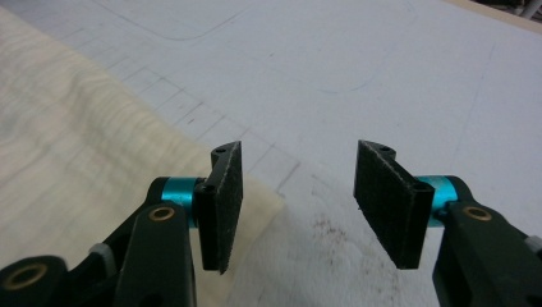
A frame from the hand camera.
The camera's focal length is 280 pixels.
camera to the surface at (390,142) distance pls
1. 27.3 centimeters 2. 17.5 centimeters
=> 2
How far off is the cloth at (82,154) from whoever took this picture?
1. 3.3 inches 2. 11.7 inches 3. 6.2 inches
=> 3
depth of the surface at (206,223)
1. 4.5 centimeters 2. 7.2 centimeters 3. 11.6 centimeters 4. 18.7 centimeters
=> 2
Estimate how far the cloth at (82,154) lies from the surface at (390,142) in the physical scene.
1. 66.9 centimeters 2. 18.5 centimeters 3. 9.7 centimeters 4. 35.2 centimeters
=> 2
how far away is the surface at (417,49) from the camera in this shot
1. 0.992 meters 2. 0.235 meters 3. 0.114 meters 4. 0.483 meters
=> 2
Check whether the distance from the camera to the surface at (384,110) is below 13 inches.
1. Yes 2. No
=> 1
